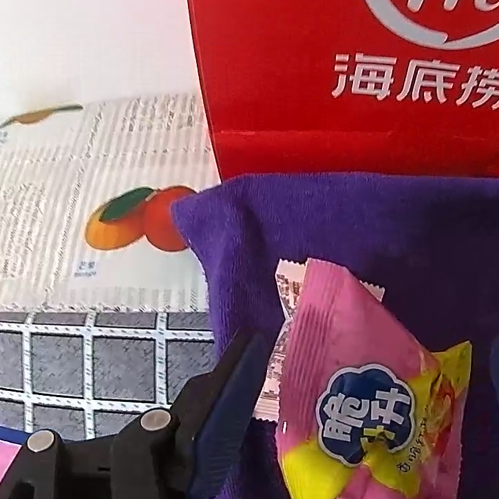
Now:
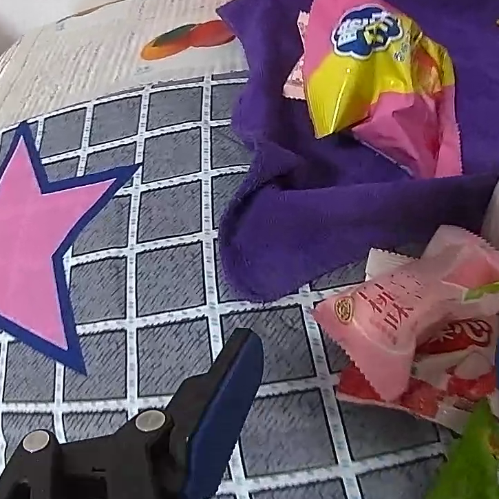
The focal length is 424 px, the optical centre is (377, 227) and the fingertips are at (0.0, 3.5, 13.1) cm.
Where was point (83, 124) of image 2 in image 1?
[22, 358]
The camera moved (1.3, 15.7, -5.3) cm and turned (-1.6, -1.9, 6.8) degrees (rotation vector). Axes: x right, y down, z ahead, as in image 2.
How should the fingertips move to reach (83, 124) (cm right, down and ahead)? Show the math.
Match in image 1: (22, 358)
Lens distortion: too large to triangulate
Estimated depth: about 22.3 cm
Right of the camera: about -19.3 cm
Down from the camera: about -6.7 cm
From the fingertips = (right, down, depth) - fingertips = (-19.3, -6.7, 22.3) - (0.0, 3.5, 13.1) = (-19.3, -10.2, 9.2) cm
Between the fingers? no
